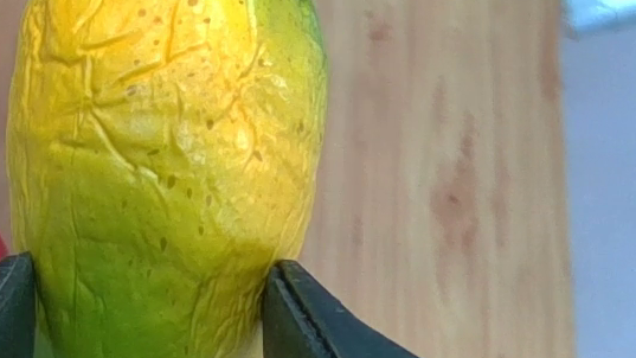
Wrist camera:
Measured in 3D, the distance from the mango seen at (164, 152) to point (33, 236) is 32 millimeters.
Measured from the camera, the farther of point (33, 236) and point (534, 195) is point (534, 195).
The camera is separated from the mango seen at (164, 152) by 127 millimeters.
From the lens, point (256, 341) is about 151 millimeters away.
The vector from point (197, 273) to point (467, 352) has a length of 582 millimeters.
